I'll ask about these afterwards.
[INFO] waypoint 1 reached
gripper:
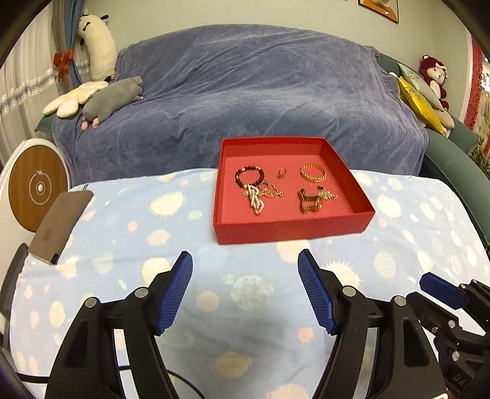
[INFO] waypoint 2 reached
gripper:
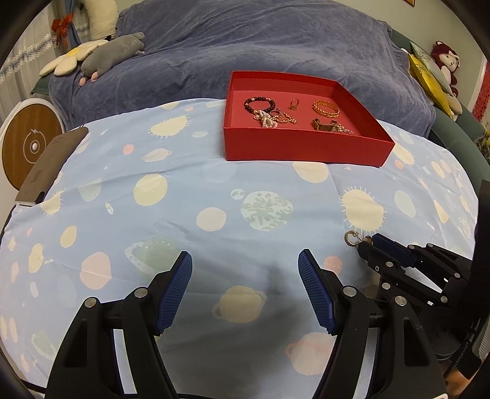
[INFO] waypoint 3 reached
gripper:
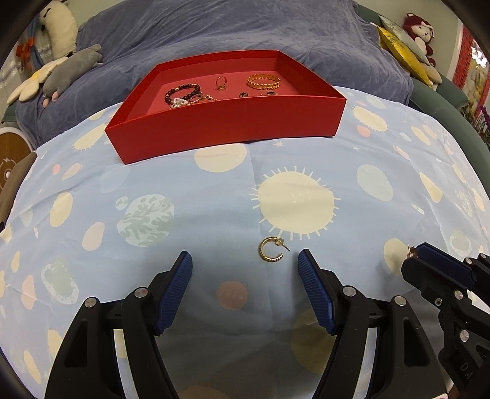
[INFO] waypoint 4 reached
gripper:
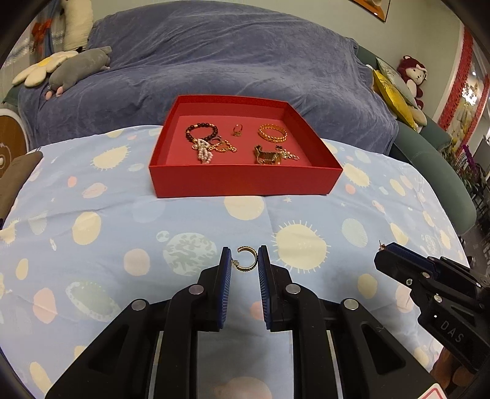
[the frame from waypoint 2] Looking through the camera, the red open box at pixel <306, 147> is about 21.6cm away.
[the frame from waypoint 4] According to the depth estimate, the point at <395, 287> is 18.1cm from the camera.
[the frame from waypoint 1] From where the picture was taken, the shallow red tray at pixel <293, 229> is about 24.9cm away.
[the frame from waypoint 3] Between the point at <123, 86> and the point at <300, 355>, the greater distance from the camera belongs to the point at <123, 86>.
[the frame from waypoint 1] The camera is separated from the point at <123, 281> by 21.9cm.
